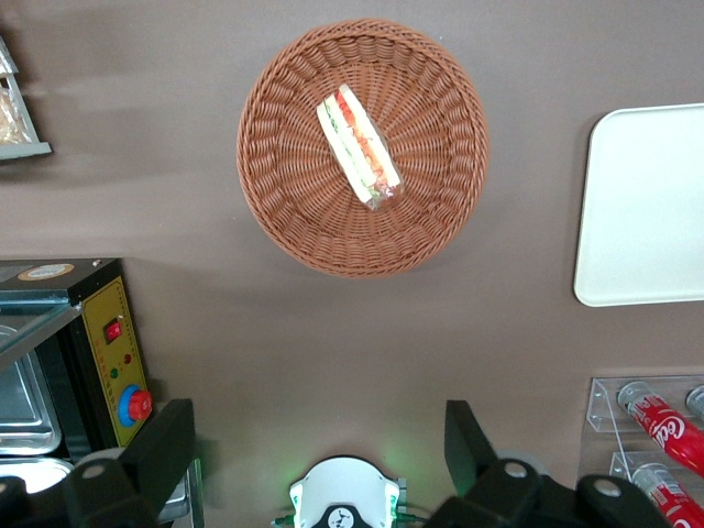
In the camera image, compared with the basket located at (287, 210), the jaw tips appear lower.
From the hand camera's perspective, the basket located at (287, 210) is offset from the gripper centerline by 0.06 m up.
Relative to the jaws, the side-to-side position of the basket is 0.07 m to the left.
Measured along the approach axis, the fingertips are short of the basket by 0.41 m.
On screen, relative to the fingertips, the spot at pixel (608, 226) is higher.
